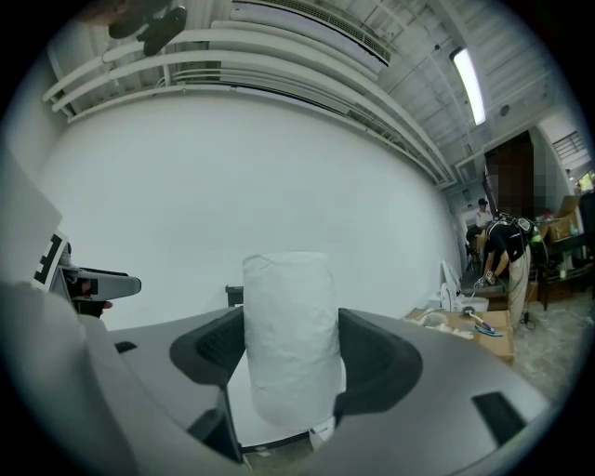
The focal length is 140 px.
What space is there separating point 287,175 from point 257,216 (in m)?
0.318

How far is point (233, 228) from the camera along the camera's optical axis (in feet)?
1.961

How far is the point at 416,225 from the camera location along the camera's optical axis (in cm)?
129.8

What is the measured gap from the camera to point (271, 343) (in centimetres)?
7.0

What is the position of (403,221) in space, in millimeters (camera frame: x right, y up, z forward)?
(1028, 169, 1172)

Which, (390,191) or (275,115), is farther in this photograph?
(390,191)

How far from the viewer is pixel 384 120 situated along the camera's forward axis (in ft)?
3.453

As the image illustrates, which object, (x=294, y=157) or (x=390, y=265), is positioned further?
(x=390, y=265)

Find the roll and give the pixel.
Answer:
(287, 344)

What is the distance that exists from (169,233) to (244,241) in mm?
338

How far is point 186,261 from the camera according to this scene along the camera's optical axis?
49.0cm

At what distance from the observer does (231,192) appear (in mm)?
627

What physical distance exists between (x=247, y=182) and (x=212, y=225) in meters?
0.281

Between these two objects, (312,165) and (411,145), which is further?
(411,145)

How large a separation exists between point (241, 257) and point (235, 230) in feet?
0.421

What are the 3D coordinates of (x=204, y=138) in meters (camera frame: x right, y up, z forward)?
(-0.548, 0.594, 0.627)

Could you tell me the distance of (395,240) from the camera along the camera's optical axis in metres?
1.049

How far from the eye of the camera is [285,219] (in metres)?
0.705
